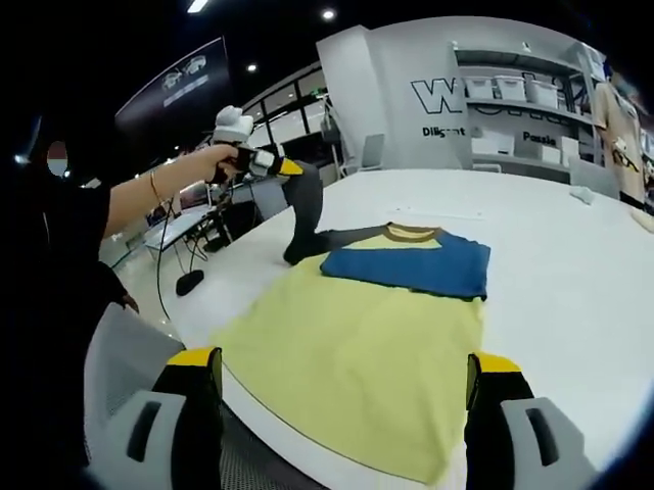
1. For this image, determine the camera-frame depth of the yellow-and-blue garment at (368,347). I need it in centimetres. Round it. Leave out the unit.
24
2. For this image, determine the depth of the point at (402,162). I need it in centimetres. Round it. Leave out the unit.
251
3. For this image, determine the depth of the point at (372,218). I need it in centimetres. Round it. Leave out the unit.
57
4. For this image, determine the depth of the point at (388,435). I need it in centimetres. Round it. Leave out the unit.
14
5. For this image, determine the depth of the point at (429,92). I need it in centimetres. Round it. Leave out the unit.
182
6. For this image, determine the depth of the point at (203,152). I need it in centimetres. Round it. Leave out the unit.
27
